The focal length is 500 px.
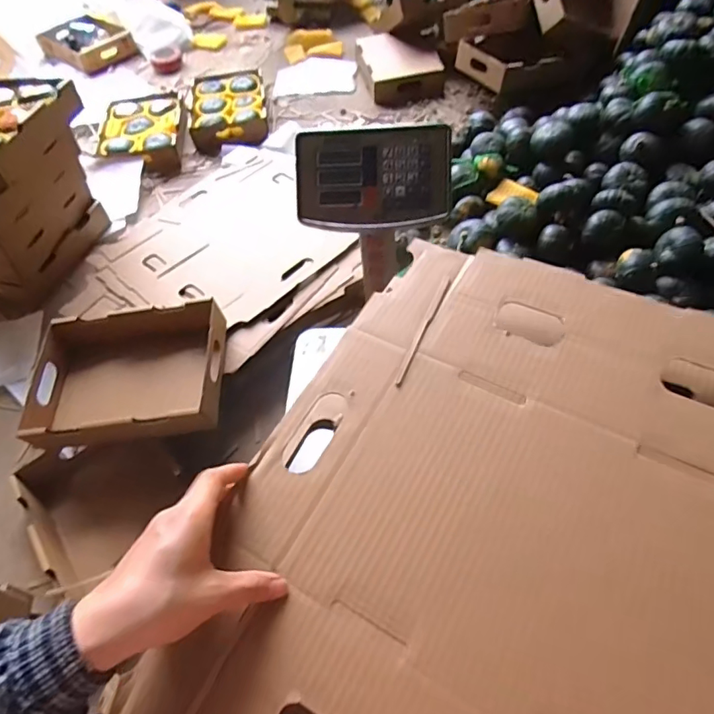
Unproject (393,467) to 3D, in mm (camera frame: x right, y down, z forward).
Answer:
(28, 86, 392)

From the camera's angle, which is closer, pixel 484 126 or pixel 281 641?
pixel 281 641

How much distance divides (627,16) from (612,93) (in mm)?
332

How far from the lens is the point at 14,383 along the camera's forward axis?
0.98 m

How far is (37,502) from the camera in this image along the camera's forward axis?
0.79 metres

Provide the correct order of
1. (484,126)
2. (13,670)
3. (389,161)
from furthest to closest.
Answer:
(484,126)
(389,161)
(13,670)

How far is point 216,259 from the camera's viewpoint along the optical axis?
1024mm

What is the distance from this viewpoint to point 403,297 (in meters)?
0.48

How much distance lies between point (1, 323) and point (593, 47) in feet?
4.94

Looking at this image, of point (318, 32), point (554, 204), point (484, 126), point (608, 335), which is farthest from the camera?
point (318, 32)

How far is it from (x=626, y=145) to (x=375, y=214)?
2.115 ft

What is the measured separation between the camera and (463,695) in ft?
1.03

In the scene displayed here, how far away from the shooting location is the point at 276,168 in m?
1.17

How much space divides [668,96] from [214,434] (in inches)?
43.05

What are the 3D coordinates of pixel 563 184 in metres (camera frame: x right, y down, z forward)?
(0.414, -0.345, 1.004)

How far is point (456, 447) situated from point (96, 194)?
121.9 centimetres

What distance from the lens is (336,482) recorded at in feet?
1.29

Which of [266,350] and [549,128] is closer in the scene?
[266,350]

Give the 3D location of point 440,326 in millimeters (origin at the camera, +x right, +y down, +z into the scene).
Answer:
(76, -28, 457)

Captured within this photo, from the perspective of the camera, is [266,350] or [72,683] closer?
[72,683]

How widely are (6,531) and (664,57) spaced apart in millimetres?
1520

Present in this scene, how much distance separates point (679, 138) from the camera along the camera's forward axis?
1.03 m

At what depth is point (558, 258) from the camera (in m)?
1.02
